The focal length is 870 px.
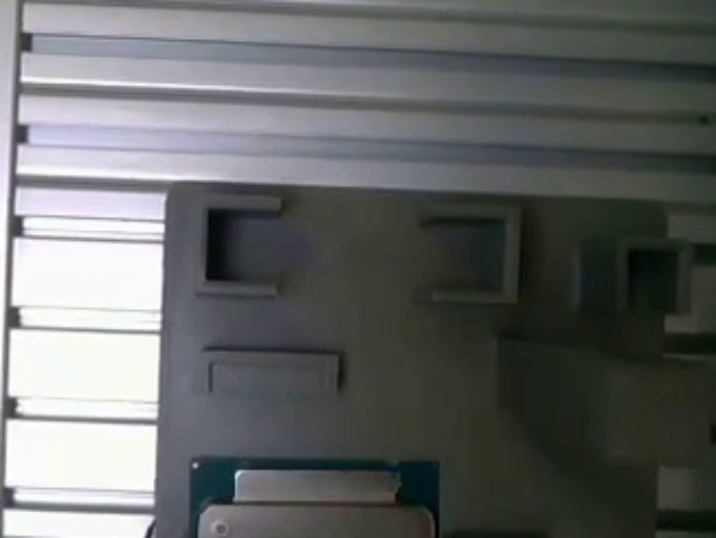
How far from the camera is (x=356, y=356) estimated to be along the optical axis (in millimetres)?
373

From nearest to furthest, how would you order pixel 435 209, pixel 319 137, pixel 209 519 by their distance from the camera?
pixel 209 519
pixel 435 209
pixel 319 137

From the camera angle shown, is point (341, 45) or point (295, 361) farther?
point (341, 45)

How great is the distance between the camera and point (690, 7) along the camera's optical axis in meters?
0.404

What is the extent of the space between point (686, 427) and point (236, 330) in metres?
0.185

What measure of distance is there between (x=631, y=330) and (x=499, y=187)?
8.4 centimetres

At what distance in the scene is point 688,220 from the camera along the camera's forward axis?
40.2cm

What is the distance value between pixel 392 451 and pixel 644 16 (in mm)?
219

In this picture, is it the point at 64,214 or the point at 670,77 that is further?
the point at 670,77

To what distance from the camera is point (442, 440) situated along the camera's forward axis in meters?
0.377

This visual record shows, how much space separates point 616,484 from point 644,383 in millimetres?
159

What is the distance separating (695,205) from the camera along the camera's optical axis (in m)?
0.402

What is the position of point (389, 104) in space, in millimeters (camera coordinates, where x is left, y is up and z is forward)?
(-13, 71, 385)

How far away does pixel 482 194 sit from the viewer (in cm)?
38.8

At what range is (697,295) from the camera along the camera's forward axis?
1.317 feet

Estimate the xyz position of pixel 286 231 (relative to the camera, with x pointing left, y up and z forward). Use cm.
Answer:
(3.1, 1.6, 37.1)

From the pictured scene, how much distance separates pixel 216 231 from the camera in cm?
35.8
